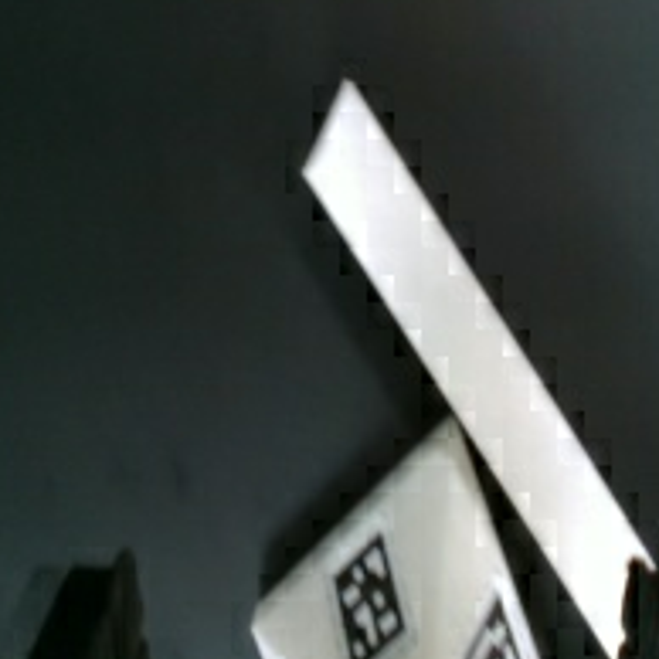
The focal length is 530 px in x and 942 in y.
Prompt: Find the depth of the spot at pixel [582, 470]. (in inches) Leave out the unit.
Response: 6.1

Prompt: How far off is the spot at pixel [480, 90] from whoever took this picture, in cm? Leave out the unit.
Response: 17.6

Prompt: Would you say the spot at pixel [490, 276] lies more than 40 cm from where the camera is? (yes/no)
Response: no

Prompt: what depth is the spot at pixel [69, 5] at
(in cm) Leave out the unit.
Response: 18.8

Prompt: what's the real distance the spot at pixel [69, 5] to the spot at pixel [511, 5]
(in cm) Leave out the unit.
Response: 14.9

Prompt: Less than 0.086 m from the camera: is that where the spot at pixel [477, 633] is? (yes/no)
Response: no

